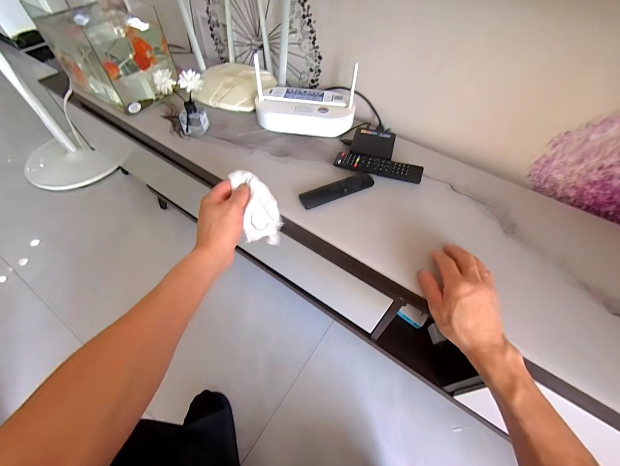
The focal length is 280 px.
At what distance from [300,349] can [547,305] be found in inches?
22.72

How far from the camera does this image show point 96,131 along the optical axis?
1.156 metres

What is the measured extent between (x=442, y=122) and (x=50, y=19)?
0.896m

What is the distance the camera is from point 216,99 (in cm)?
66.0

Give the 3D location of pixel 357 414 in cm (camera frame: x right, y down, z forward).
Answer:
(12.3, 46.6, 71.2)

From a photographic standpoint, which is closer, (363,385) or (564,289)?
(564,289)

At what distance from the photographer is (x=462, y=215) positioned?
0.510 meters

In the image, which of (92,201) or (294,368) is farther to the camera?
(92,201)

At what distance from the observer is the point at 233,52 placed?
75.3cm

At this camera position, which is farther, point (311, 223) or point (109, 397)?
point (311, 223)

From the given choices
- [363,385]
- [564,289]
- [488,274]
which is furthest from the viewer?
[363,385]

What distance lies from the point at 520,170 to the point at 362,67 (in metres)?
0.409

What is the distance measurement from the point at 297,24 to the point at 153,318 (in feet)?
2.212

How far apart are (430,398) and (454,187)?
555 millimetres

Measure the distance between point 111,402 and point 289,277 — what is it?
1.637 feet

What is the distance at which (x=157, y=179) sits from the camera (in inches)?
45.53

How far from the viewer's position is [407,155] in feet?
1.904

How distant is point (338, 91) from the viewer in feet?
2.156

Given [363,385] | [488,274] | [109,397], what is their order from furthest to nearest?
[363,385], [488,274], [109,397]

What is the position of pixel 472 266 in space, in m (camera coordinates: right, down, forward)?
(0.230, 0.047, 0.392)

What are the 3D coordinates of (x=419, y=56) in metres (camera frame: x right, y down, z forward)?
(0.233, -0.377, 0.592)

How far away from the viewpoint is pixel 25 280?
3.003 ft

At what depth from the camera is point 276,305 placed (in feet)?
2.723
